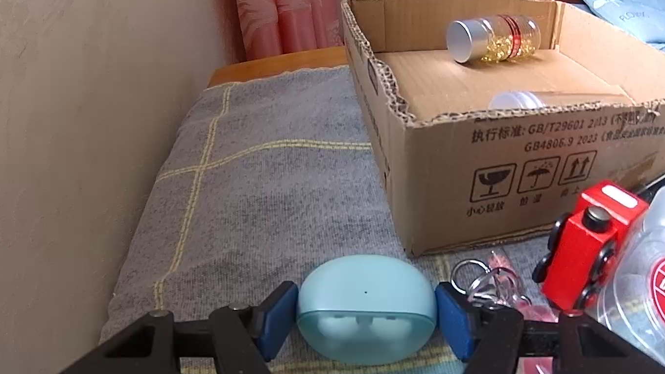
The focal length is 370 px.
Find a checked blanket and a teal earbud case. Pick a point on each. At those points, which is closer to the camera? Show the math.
Checked blanket: at (254, 188), depth ≈ 21.9 cm
Teal earbud case: at (366, 310), depth ≈ 12.2 cm
Comparison: 12.2 < 21.9
Answer: teal earbud case
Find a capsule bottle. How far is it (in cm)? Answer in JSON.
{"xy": [494, 38], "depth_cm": 29.5}
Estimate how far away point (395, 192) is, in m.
0.160
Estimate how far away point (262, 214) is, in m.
0.203
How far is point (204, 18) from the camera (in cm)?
42.5
